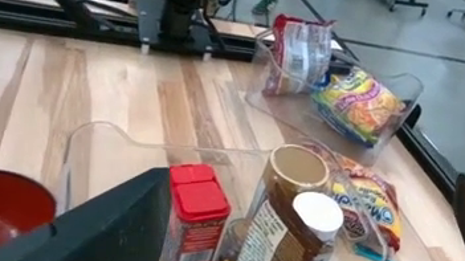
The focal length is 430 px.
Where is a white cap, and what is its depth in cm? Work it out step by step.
Pixel: (315, 206)
Edges: (301, 193), (337, 230)
Apparent size = sqrt((337 - 301)^2 + (230 - 193)^2) = 52 px
Real size ≈ 4.4 cm
Distance = focal length * real size / apparent size = 430 * 4.4 / 52 = 36.4 cm
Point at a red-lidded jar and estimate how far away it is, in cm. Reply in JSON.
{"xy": [200, 202], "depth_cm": 36.9}
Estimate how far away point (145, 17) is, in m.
0.783
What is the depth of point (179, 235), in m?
0.364
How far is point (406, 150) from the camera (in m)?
0.727
